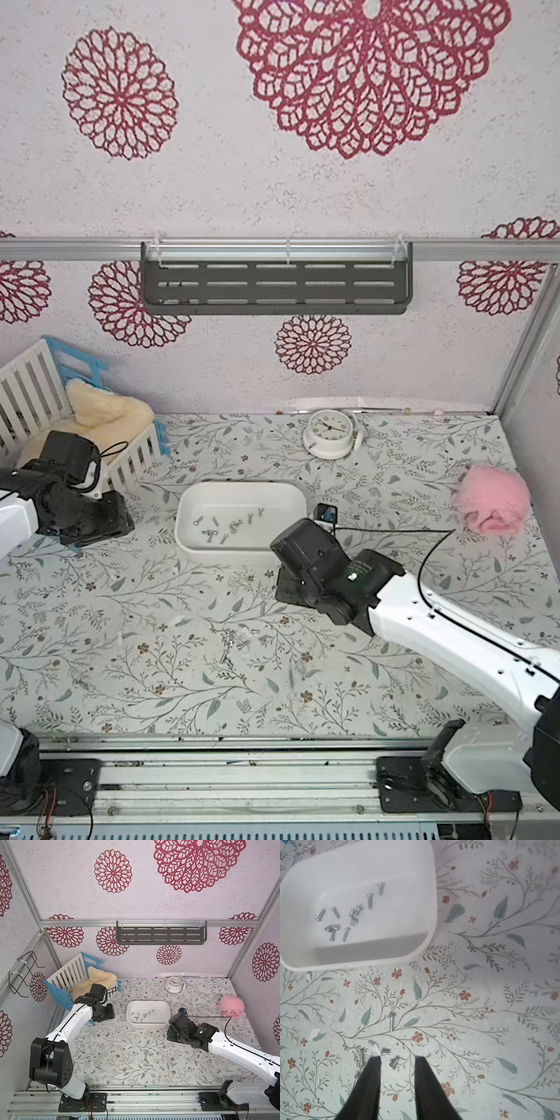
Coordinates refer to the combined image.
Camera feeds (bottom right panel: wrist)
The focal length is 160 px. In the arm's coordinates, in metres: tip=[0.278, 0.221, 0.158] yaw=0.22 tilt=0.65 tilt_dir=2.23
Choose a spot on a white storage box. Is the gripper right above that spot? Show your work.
White storage box: pixel (368, 950)
Spot straight below the gripper: (427, 1026)
Error right in the image ≈ -0.098 m
Error up in the image ≈ 0.113 m
Image right, in the arm's axes = (cos(yaw), sin(yaw)) = (cos(0.22), sin(0.22)) = (0.976, 0.218)
Image up, in the arm's axes = (-sin(yaw), cos(yaw)) = (-0.218, 0.976)
Move = error right · image right + error up · image up = -0.098 · (0.976, 0.218) + 0.113 · (-0.218, 0.976) = (-0.120, 0.089) m
Goal = tip + move = (0.278, 0.221) + (-0.120, 0.089) = (0.158, 0.310) m
Distance to move = √((-0.120)² + 0.089²) = 0.149 m
Lined up (within 0.02 m)? 0.149 ≥ 0.02, so no
